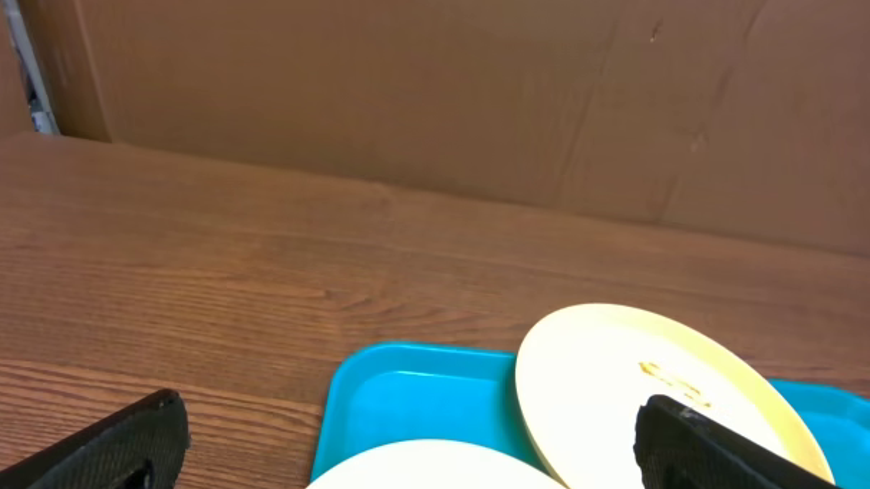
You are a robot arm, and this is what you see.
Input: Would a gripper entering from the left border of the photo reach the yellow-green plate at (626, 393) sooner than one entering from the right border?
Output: No
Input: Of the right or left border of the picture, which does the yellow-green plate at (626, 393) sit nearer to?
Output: Right
